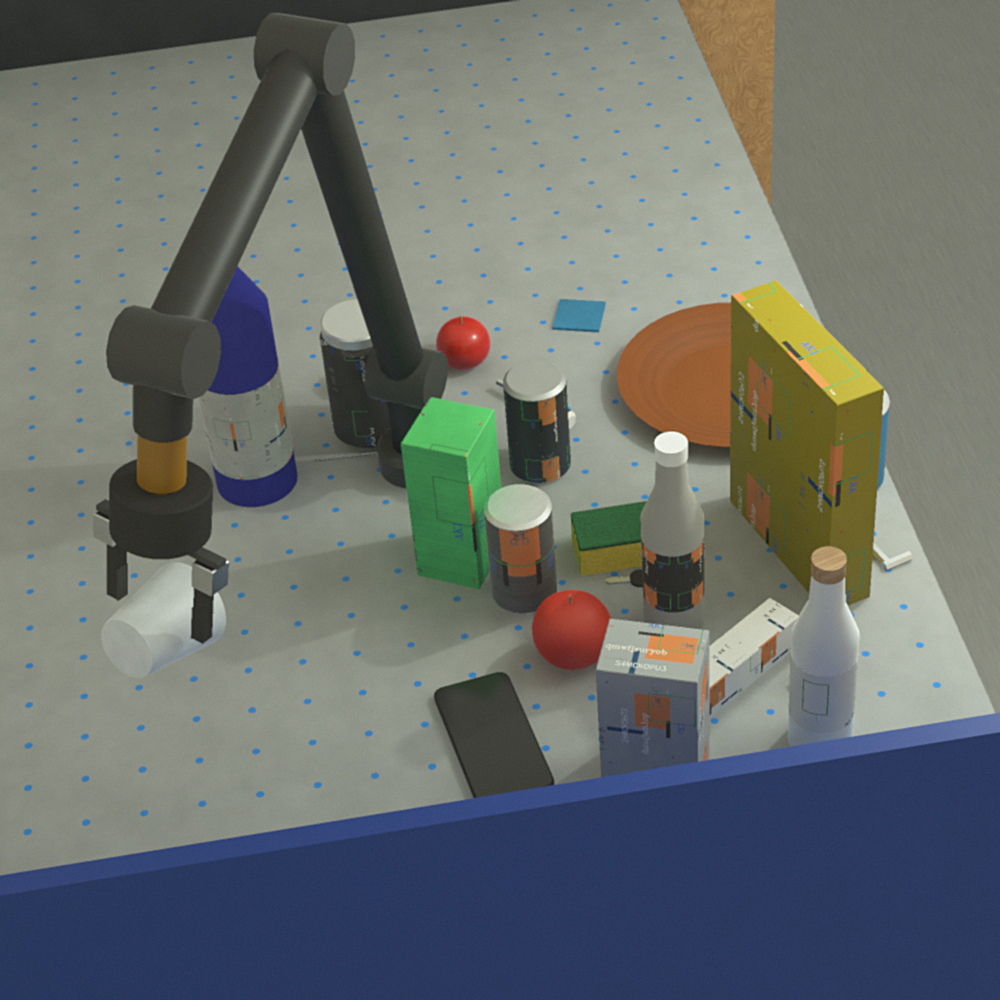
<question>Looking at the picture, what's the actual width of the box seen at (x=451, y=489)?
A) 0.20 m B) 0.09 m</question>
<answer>B</answer>
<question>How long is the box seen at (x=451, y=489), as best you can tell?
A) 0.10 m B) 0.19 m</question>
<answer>B</answer>
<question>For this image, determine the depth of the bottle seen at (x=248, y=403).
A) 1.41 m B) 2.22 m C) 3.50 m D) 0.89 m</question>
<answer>B</answer>
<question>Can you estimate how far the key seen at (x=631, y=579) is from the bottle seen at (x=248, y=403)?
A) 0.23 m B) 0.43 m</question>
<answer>B</answer>
